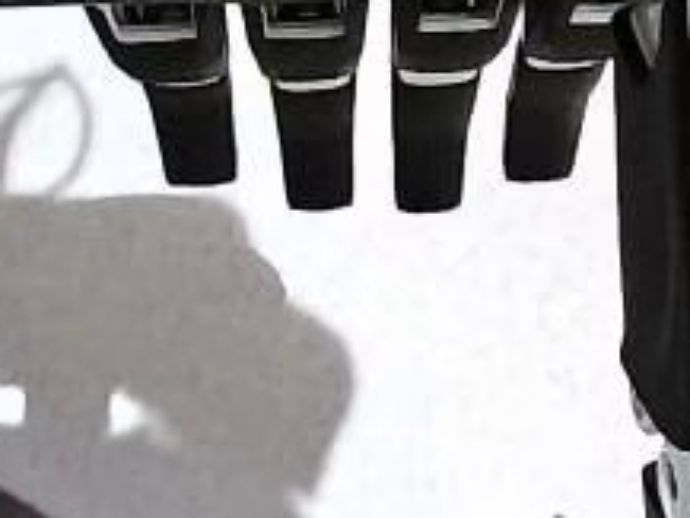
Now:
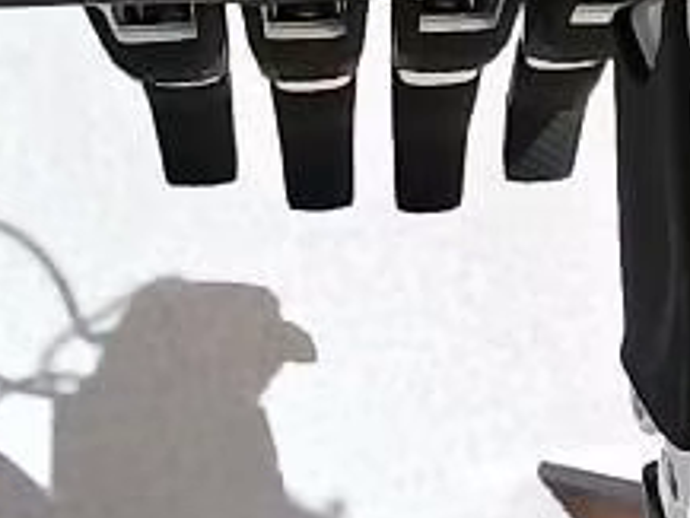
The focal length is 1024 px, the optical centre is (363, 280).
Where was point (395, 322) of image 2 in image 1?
[464, 316]
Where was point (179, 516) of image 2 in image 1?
[181, 433]
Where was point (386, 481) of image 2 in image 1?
[400, 475]
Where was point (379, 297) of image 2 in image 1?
[457, 284]
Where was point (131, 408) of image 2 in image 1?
[171, 304]
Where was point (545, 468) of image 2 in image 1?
out of view
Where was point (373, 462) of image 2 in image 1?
[394, 450]
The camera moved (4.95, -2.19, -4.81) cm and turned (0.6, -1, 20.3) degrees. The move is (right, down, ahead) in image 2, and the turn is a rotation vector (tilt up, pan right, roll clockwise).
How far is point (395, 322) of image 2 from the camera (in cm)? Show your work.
Same point in image 1: (464, 316)
Lens distortion: small
Without the rotation = (464, 316) rotated by (-0.6, 1, -20.3) degrees = (490, 286)
Disparity in x = 490 - 395 = 95 px
Pixels from centre = 490 - 363 = 127 px
Depth = (focal length · move right - pixels from centre · move ahead) / disparity = (1024 · 4.95 - 127 · (-4.81)) / 95 = (5068.8 - (-610.87)) / 95 = 5679.67 / 95 = 59.8 cm
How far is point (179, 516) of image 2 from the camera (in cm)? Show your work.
Same point in image 1: (181, 433)
Lens distortion: small
Without the rotation = (181, 433) rotated by (-0.6, 1, -20.3) degrees = (265, 494)
Disparity in x = 265 - 179 = 86 px
Pixels from centre = 265 - 363 = -98 px
Depth = (focal length · move right - pixels from centre · move ahead) / disparity = (1024 · 4.95 - (-98) · (-4.81)) / 86 = (5068.8 - 471.38) / 86 = 4597.42 / 86 = 53.5 cm
